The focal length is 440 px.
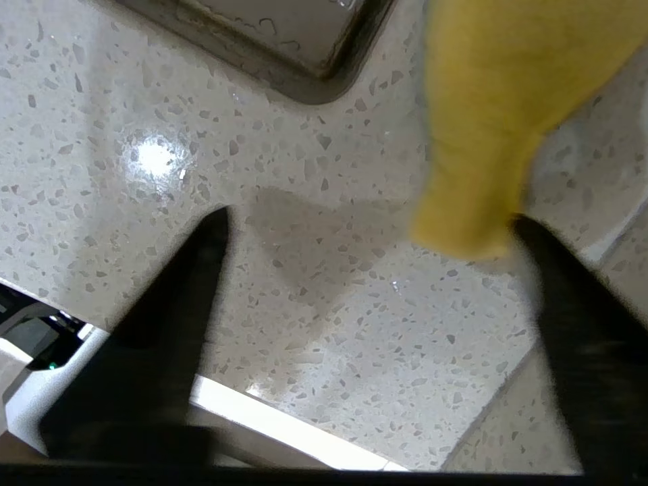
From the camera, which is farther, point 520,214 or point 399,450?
point 399,450

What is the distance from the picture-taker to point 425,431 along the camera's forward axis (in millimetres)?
172

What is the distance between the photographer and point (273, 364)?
0.544ft

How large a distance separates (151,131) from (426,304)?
0.366ft

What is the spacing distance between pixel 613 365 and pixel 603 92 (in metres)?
0.094

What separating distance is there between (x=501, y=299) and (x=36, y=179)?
0.167m

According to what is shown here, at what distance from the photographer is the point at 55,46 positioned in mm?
136

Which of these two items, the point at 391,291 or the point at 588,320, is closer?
the point at 588,320

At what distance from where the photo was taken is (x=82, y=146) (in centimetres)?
14.5

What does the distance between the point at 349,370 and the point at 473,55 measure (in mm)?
116

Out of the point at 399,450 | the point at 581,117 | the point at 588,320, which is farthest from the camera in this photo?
the point at 399,450

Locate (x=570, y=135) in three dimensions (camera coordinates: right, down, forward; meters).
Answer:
(0.079, -0.035, 0.139)

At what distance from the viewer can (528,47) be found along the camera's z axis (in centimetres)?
11.8

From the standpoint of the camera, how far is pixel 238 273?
0.156 metres

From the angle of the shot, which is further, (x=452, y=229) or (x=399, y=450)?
(x=399, y=450)

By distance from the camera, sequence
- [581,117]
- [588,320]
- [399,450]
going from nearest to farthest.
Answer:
[588,320]
[581,117]
[399,450]

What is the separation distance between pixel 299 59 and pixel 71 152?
83 mm

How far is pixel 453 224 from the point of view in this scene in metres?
0.141

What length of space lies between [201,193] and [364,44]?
0.240 ft

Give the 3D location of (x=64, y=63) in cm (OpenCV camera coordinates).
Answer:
(-8.2, -5.7, 13.8)

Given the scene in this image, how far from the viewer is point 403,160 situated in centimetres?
14.5

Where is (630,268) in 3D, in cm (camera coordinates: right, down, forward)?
(9.9, 0.8, 13.8)

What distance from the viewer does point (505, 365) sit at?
0.162 metres
